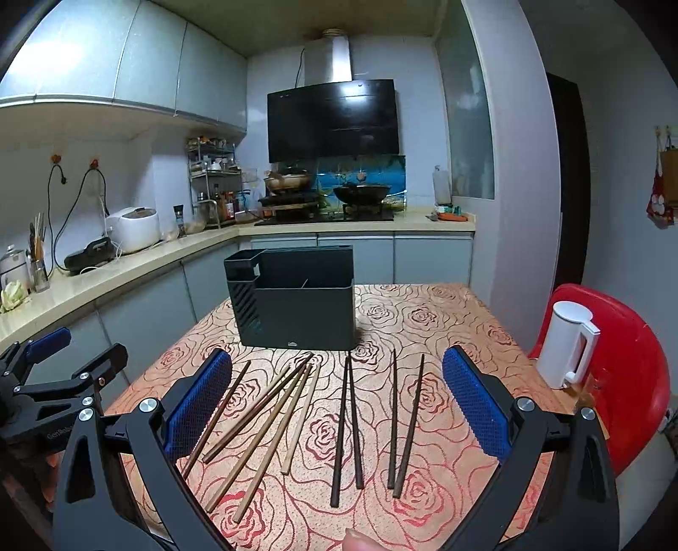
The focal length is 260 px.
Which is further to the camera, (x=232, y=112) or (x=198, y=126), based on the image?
(x=232, y=112)

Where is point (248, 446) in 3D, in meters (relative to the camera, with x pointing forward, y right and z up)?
(0.235, -0.098, -0.188)

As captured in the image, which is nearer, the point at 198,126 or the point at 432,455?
the point at 432,455

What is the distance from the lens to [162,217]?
3.804ft

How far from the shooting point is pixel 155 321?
0.756 meters

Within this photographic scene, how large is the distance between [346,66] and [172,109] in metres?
1.122

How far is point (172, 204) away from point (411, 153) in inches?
58.98

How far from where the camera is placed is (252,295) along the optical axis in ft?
1.356

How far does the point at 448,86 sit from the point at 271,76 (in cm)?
123.7

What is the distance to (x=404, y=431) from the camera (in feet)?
0.843

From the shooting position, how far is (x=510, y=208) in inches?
30.71

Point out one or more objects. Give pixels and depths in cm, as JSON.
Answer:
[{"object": "table", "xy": [445, 322], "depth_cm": 48.8}, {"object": "dark utensil holder", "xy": [296, 305], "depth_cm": 40.7}]

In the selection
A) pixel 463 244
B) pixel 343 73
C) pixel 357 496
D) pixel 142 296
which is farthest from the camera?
pixel 343 73

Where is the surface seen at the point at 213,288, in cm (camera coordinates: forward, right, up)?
(112.0, -57.3, -4.9)

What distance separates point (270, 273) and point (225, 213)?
4.261 feet

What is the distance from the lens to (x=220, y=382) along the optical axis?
0.320 ft

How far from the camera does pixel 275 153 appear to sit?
5.082 feet

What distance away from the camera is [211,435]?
9.79 inches
